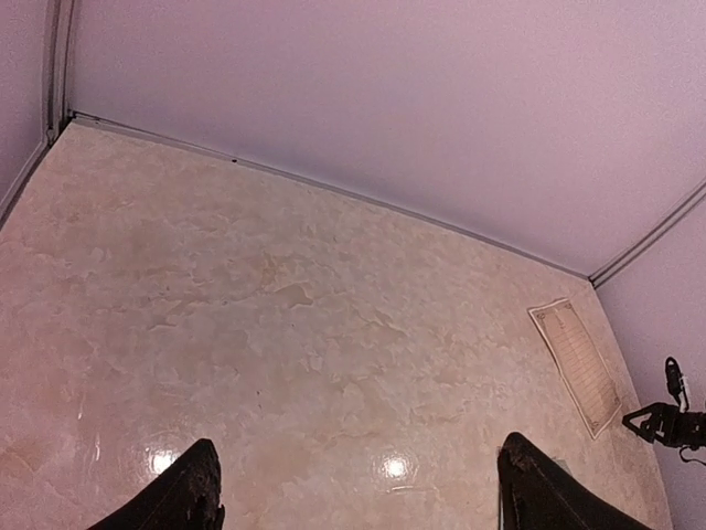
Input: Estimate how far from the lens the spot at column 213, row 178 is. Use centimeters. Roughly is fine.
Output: 46 centimeters
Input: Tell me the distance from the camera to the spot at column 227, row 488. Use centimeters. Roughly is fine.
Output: 27 centimeters
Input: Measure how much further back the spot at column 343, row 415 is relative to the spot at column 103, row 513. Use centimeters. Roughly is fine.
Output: 15 centimeters
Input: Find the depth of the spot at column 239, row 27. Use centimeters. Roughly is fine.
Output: 38 centimeters
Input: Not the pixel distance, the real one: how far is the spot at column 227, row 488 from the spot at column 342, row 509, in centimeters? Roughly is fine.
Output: 10 centimeters
